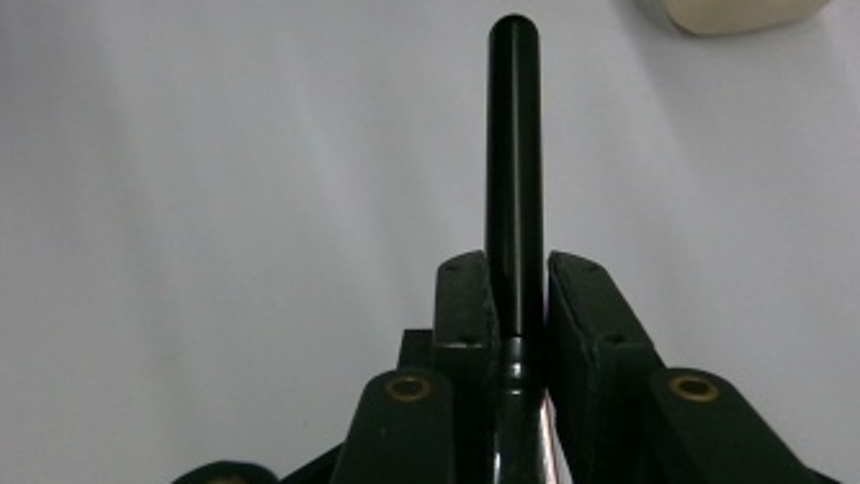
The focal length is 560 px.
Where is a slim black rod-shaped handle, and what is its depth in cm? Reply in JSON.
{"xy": [511, 240], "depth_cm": 9.1}
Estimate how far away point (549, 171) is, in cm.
22.7
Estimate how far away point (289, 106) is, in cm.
22.6
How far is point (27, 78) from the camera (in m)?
0.221
